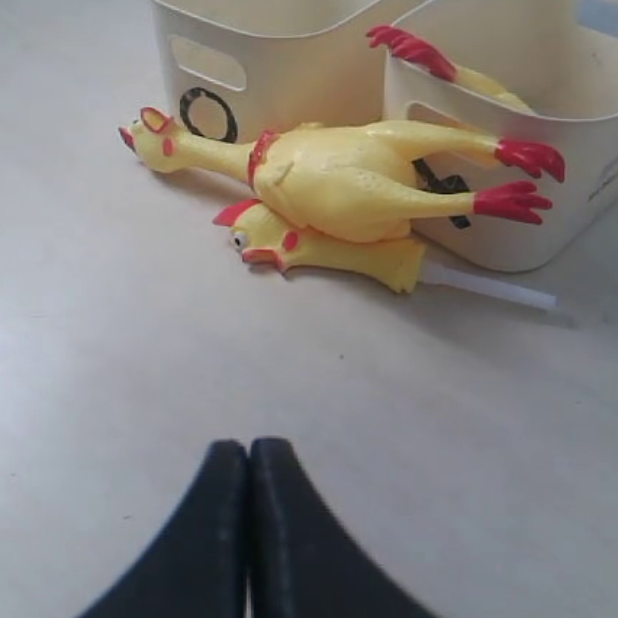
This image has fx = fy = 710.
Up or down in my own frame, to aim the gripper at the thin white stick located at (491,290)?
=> down
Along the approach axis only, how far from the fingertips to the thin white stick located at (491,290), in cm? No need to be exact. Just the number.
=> 39
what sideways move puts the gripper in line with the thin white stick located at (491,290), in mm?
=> 181 to the right
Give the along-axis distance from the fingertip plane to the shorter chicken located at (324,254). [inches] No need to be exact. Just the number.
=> 16
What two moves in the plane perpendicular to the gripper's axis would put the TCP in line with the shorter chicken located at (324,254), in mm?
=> 62 to the right; 84 down
